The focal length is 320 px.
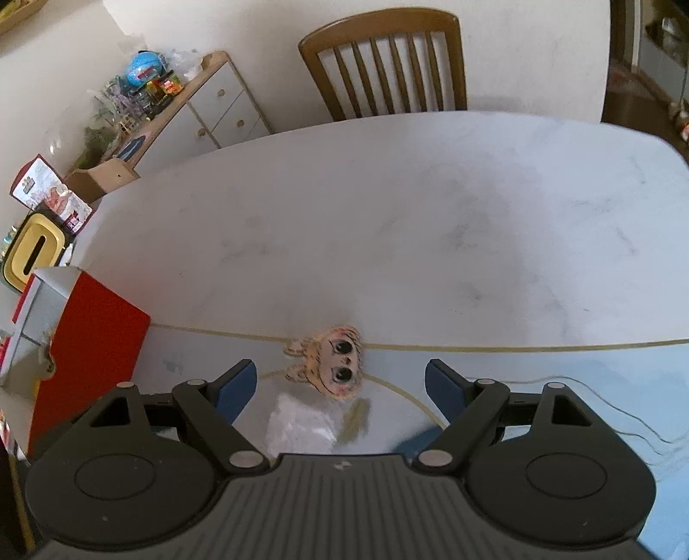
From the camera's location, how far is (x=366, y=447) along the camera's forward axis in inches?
7.75

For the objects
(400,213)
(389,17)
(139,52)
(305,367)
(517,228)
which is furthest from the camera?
(139,52)

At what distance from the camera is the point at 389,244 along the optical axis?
0.270m

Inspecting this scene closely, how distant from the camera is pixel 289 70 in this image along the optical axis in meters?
0.893

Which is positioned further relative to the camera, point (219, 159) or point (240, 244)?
point (219, 159)

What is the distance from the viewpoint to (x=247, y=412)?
235mm

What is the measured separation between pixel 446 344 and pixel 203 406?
0.582 ft

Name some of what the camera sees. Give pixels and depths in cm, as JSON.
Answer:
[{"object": "white table", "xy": [409, 216], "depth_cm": 27.8}, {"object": "cluttered sideboard", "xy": [185, 108], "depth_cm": 70.6}, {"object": "wrapper", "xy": [302, 427], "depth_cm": 19.5}, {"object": "wooden chair", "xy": [382, 23], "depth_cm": 62.4}]

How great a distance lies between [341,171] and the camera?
13.21 inches

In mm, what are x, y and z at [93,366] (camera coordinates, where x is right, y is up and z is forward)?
(-255, -81, 251)

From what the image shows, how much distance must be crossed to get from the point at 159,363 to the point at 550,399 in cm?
33.5

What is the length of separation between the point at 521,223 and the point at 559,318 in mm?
88

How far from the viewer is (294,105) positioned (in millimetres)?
1023

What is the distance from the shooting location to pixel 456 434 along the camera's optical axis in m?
0.064

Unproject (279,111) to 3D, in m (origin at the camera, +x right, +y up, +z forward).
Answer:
(-0.231, 0.652, 1.051)

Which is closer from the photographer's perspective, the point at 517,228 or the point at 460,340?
the point at 460,340

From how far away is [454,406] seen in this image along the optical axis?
99 millimetres

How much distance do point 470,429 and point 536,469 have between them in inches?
0.79
